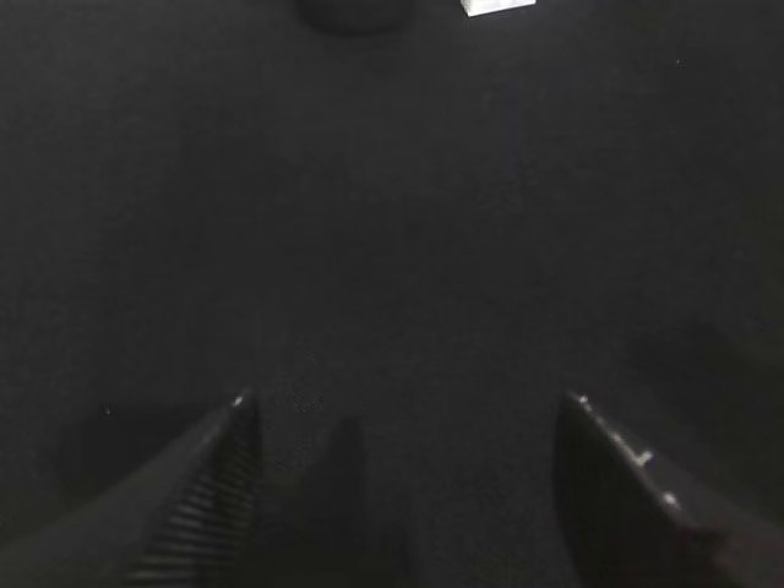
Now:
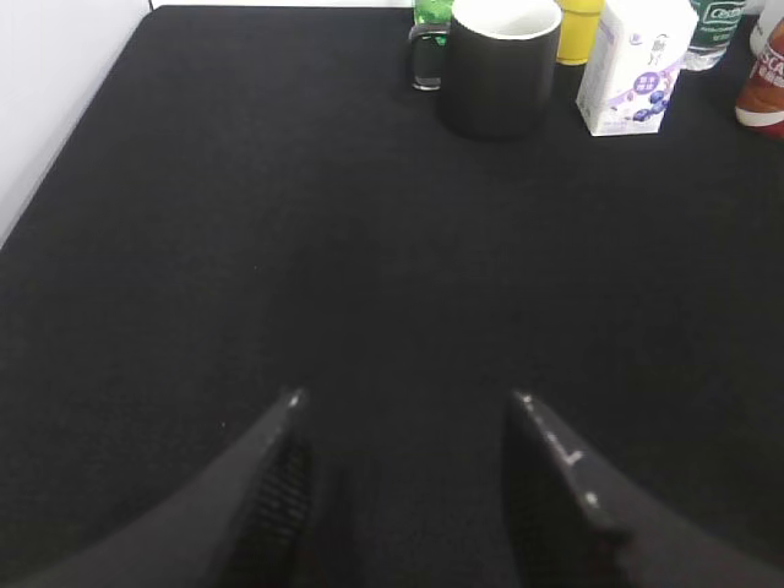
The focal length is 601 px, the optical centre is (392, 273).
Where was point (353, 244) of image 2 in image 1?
[222, 178]
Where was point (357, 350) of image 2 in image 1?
[245, 299]
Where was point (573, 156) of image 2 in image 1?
[450, 39]
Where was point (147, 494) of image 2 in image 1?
[34, 505]
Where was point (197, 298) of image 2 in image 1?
[48, 271]
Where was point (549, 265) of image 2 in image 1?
[438, 168]
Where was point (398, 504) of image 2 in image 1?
[315, 455]
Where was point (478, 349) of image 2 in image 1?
[376, 274]
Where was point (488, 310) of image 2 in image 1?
[381, 229]
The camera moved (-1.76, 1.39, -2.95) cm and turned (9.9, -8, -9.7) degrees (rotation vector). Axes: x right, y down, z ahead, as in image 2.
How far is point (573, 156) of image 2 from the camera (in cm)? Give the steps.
Same point in image 1: (450, 39)
Lens distortion: small
With the camera's turn undone = (450, 39) rotated by (-9.9, 8, 9.7) degrees = (561, 167)
Disparity in x = 561 - 573 = -12 px
Pixels from centre = 561 - 392 = 169 px
Depth = (focal length * move right - pixels from centre * move ahead) / disparity = (601 * (-1.76) - 169 * (-2.95)) / (-12) = (-1057.76 - (-498.55)) / (-12) = -559.21 / (-12) = 46.6 cm
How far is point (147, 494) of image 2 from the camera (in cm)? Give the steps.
Same point in image 1: (34, 505)
Lens distortion: small
With the camera's turn undone = (34, 505) rotated by (-9.9, 8, 9.7) degrees = (77, 551)
Disparity in x = 77 - 147 = -70 px
Pixels from centre = 77 - 392 = -315 px
Depth = (focal length * move right - pixels from centre * move ahead) / disparity = (601 * (-1.76) - (-315) * (-2.95)) / (-70) = (-1057.76 - 929.25) / (-70) = -1987.01 / (-70) = 28.4 cm
